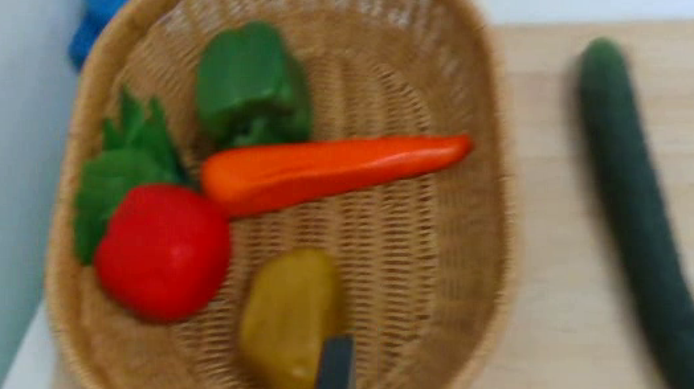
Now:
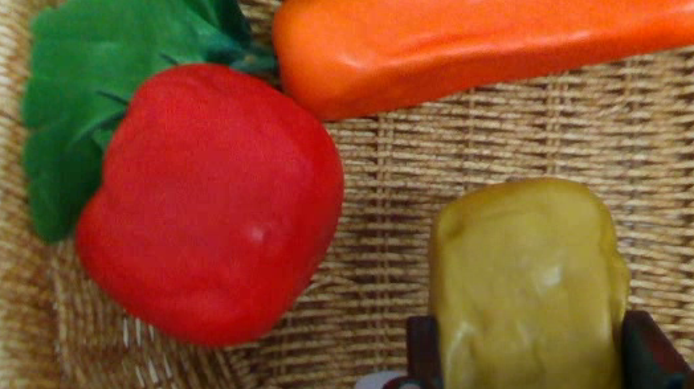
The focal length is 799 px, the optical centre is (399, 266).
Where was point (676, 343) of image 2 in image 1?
[419, 322]
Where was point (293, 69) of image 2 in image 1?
[209, 186]
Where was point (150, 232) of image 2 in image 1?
[129, 250]
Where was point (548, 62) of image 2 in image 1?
[344, 182]
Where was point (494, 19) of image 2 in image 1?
[310, 160]
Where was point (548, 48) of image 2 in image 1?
[340, 173]
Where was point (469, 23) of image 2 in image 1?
[297, 162]
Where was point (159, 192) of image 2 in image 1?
[134, 232]
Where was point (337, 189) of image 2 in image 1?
[225, 238]
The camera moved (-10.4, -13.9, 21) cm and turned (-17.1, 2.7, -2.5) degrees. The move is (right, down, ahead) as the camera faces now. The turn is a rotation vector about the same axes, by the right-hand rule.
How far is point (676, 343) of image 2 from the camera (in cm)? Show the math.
In image 1: (419, 322)
Lens distortion: small
With the camera's turn undone = (419, 322) rotated by (17.1, -2.7, 2.5) degrees = (384, 80)
Parallax in x = 384 − 676 = -292 px
Pixels from centre = 384 − 399 = -15 px
Depth = (focal length × move right − pixels from centre × move ahead) / parallax = (799 × (-10.4) − (-15) × 21) / (-292) = (-8309.6 − (-315)) / (-292) = -7994.6 / (-292) = 27.4 cm
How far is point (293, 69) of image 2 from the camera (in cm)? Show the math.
In image 1: (209, 186)
Lens distortion: small
With the camera's turn undone = (209, 186) rotated by (17.1, -2.7, 2.5) degrees = (161, -83)
Parallax in y = -83 − 69 = -152 px
Pixels from centre = -83 − 266 = -349 px
Depth = (focal length × move down − pixels from centre × move ahead) / parallax = (799 × (-13.9) − (-349) × 21) / (-152) = (-11106.1 − (-7329)) / (-152) = -3777.1 / (-152) = 24.8 cm
